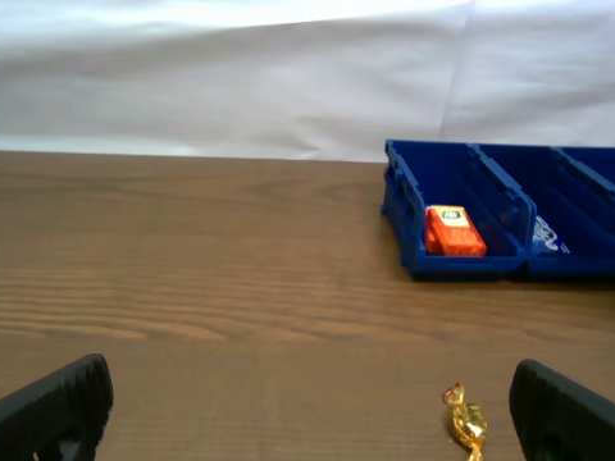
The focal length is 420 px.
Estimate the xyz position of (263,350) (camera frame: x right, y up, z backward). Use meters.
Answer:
(-0.033, -0.090, -0.310)

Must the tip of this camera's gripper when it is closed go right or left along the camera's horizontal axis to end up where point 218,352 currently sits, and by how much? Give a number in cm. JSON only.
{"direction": "left", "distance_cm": 6.5}

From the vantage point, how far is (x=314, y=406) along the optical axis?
0.892ft

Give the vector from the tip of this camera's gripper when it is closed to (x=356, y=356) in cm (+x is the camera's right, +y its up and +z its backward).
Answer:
(3.8, -5.8, -21.2)

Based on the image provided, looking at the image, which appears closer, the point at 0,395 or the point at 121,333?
the point at 0,395

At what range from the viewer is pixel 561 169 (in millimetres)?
453

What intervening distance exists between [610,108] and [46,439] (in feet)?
2.34

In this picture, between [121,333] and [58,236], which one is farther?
[58,236]

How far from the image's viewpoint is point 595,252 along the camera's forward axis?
0.40 m

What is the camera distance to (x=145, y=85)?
21.53 inches

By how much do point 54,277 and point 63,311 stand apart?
2.02 inches

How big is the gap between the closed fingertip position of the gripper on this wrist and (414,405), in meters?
0.21

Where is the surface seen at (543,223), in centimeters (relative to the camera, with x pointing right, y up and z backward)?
(26.0, 0.8, -45.7)

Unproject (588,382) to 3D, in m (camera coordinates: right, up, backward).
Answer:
(0.203, -0.109, -0.299)

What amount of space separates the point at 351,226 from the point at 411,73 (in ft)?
0.75

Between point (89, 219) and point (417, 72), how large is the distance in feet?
1.43

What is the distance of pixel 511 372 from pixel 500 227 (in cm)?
13.7

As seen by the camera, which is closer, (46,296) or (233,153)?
(46,296)

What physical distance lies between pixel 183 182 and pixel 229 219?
0.367 feet

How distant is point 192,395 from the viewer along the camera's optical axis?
0.902 ft

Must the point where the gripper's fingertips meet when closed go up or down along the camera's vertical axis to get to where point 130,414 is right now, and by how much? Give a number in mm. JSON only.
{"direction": "down", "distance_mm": 81}

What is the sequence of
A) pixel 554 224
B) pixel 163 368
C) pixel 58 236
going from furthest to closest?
1. pixel 554 224
2. pixel 58 236
3. pixel 163 368

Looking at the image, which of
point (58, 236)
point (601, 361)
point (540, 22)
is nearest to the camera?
point (601, 361)

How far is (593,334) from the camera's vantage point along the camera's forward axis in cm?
34.0

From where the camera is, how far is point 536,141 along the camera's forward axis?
0.59 meters

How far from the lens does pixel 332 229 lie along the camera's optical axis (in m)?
0.46

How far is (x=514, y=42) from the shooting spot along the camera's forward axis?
1.714ft
